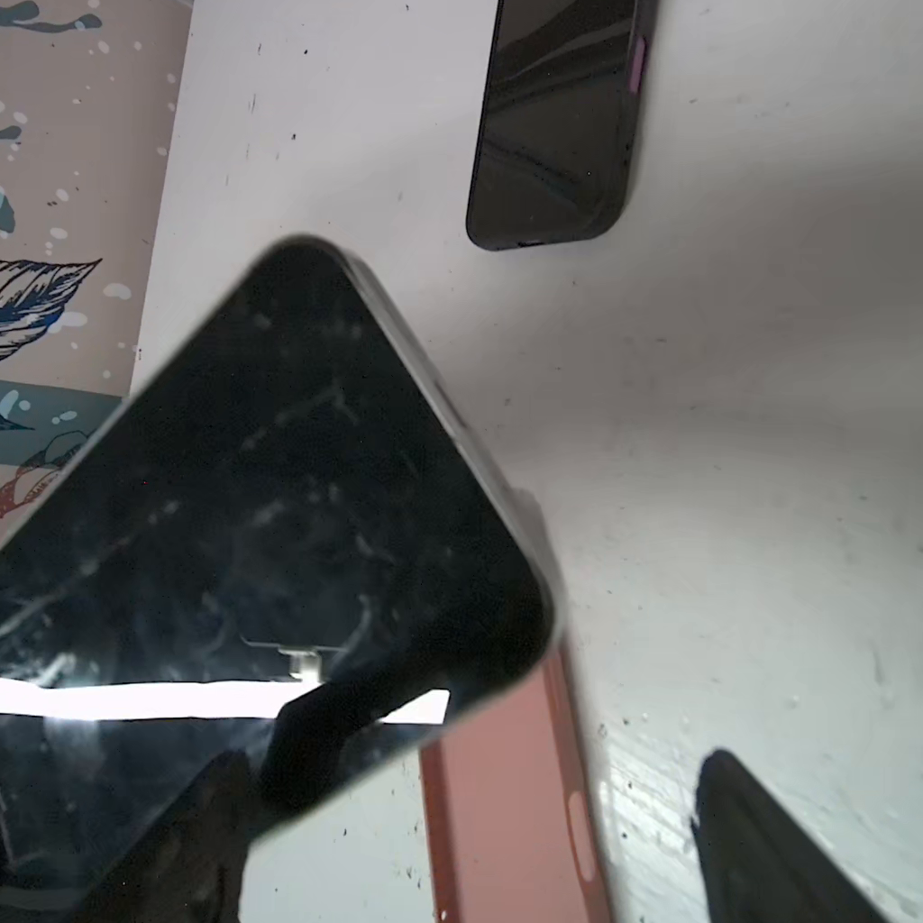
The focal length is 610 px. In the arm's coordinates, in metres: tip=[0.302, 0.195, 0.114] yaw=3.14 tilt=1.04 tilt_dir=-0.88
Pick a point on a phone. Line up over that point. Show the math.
Phone: pixel (575, 20)
Going straight down, the gripper lands at: (747, 706)
Gap right in the image ≈ -0.027 m
Gap up in the image ≈ 0.217 m
Image right, in the arm's axes = (cos(yaw), sin(yaw)) = (cos(3.14), sin(3.14)) = (-1.000, 0.002)
Image up, in the arm's axes = (-sin(yaw), cos(yaw)) = (-0.002, -1.000)
Move = gap right * image right + gap up * image up = -0.027 * (-1.000, 0.002) + 0.217 * (-0.002, -1.000) = (0.027, -0.217) m
New position = tip + move = (0.302, 0.195) + (0.027, -0.217) = (0.329, -0.022) m
Distance to move = sqrt(0.027^2 + (-0.217)^2) = 0.219 m
Lined up before the move (within 0.02 m)? 0.219 >= 0.02, so no
